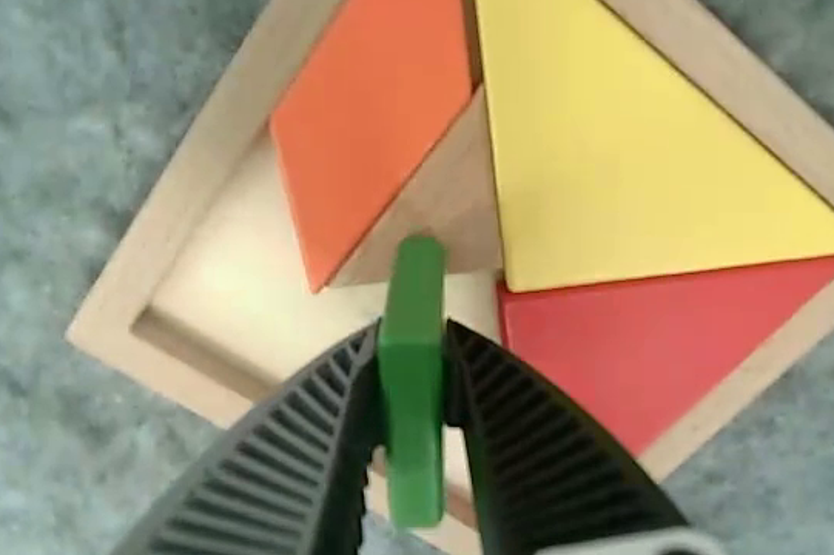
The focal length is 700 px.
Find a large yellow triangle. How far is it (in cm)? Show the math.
Position in the image: (628, 178)
Opposite edges: (505, 251), (669, 65)
Span in the image = √((669 - 505)² + (251 - 65)²) = 248 px
True span ≈ 4.1 cm
Depth = focal length × true span / span in the image = 700 × 4.1 / 248 = 11.6 cm
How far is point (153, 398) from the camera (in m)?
0.15
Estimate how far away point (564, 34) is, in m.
0.11
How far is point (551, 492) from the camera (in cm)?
8.7
